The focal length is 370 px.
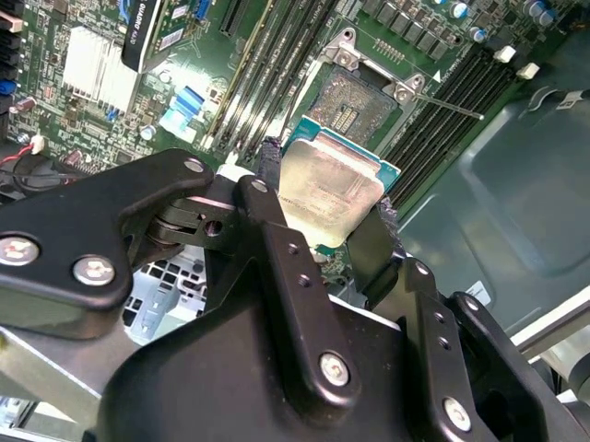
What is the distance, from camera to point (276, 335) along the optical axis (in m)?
0.069

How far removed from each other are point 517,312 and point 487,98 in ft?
0.484

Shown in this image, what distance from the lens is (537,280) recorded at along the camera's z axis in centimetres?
17.4

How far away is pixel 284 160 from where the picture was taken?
0.137 metres

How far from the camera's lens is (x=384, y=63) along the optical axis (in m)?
0.237

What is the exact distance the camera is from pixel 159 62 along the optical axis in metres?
0.206

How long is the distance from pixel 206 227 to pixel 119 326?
0.043 m

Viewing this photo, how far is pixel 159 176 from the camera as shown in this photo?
0.092 metres

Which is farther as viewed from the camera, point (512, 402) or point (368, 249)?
point (368, 249)

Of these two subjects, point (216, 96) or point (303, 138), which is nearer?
point (303, 138)

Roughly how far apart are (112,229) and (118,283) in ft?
0.044

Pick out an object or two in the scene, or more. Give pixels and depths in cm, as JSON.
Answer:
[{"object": "cpu", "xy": [334, 184], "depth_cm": 14.2}]

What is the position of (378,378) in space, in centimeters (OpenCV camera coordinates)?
(1.7, 3.3, 7.5)

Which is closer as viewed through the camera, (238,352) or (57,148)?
(238,352)

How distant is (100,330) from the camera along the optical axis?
6.1 centimetres

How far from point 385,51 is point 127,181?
203 millimetres

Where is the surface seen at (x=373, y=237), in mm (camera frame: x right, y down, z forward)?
(31, 7, 144)

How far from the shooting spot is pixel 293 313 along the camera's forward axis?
0.068 metres
